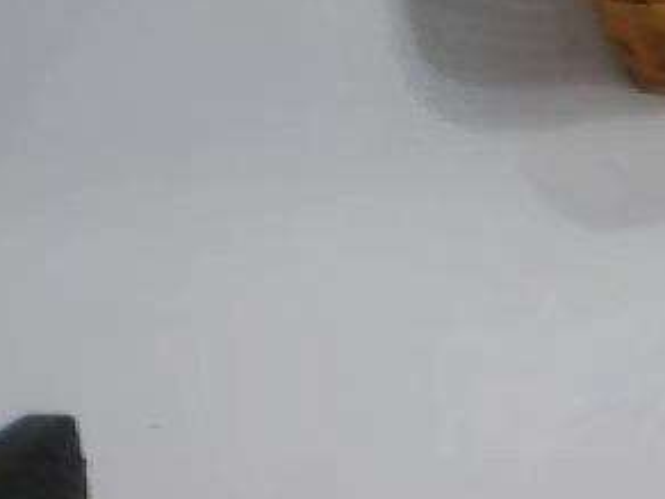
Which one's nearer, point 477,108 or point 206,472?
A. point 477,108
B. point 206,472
B. point 206,472
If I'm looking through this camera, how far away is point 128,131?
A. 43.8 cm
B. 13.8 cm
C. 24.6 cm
A. 43.8 cm
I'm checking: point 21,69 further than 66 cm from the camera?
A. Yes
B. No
B. No
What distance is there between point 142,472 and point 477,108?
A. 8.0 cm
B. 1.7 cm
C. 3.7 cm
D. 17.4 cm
D. 17.4 cm
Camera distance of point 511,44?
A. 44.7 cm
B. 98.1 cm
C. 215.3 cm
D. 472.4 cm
A. 44.7 cm
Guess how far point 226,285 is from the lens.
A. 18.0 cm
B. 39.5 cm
B. 39.5 cm
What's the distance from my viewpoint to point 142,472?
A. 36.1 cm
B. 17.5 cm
A. 36.1 cm
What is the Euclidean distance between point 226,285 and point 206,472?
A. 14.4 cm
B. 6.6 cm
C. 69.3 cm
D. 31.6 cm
B. 6.6 cm
